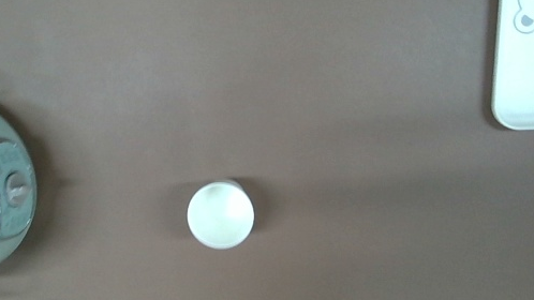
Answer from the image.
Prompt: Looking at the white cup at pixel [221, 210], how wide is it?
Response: around 3.1 in

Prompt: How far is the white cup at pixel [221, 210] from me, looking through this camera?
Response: around 19.5 in

